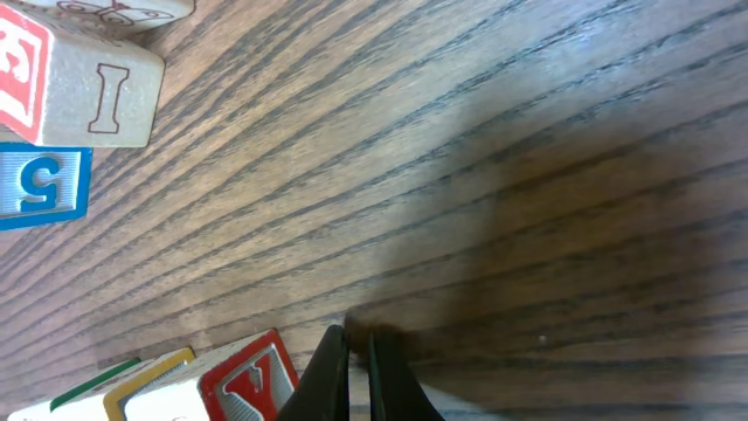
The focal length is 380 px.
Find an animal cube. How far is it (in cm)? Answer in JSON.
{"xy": [78, 76], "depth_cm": 9.6}
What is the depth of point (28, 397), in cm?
18.2
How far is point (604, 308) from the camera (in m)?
0.076
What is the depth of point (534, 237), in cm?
8.0
